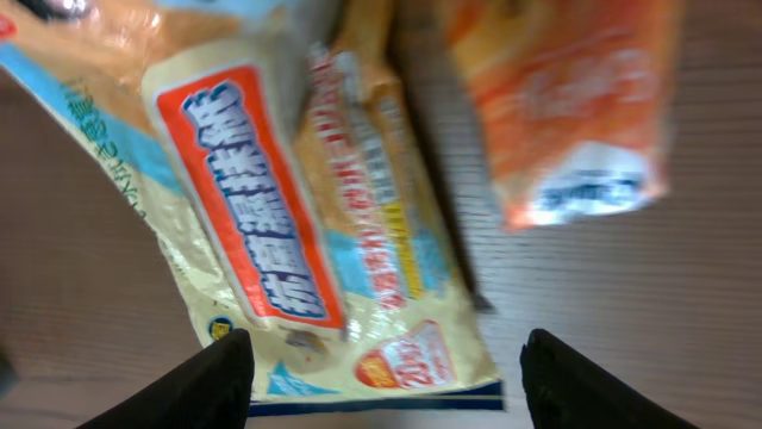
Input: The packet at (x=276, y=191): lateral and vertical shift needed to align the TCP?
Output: left: 30 millimetres / up: 29 millimetres
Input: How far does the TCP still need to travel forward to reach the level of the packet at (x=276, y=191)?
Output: 33 millimetres
